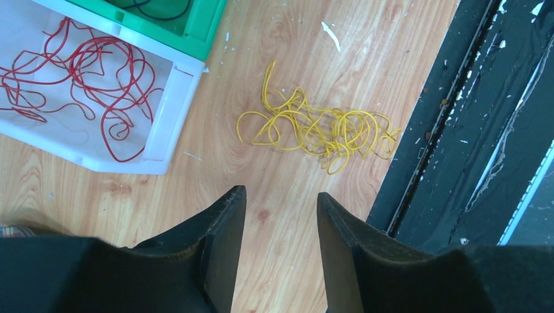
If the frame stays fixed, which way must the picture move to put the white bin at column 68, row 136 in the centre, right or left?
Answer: right
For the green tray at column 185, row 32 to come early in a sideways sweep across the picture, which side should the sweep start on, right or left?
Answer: left
